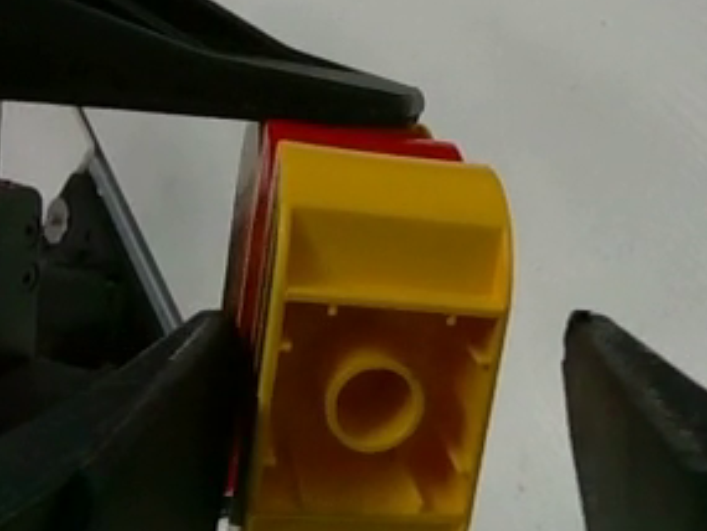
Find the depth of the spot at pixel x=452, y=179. 13.5 cm
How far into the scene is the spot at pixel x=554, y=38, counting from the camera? 37.5 cm
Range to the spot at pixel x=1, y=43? 14.0 cm
